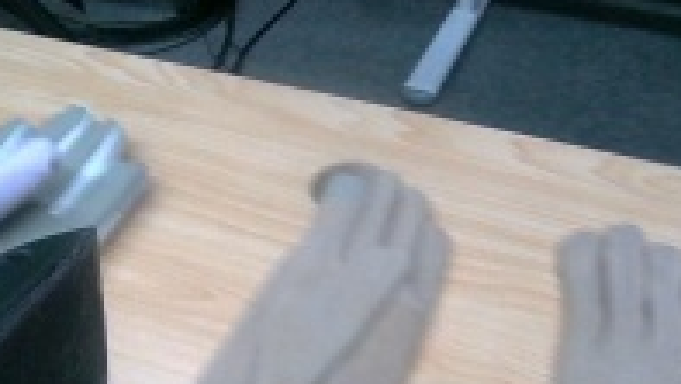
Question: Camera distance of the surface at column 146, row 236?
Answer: Roughly 16.3 inches.

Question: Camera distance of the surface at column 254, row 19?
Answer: Roughly 70.4 inches.

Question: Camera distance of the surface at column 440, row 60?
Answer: Roughly 62.4 inches.

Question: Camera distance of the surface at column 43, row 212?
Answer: Roughly 15.7 inches.

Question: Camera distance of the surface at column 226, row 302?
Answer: Roughly 14.9 inches.

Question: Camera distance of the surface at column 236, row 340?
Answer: Roughly 14.1 inches.

